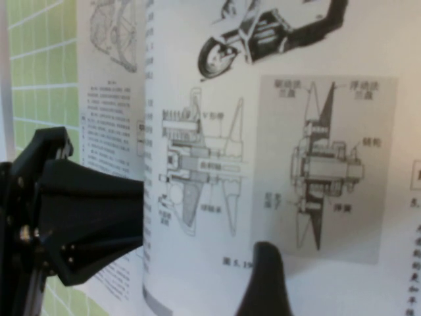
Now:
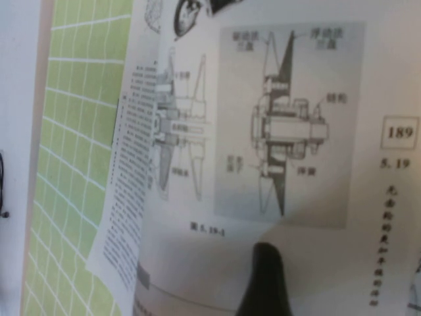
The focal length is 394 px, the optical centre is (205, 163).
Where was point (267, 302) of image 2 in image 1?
on the gripper
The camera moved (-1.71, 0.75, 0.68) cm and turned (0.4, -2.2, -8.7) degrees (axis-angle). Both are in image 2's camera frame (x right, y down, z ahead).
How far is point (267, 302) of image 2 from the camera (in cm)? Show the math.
In image 1: it moves with the camera, so can't triangulate
Depth: about 8.5 cm
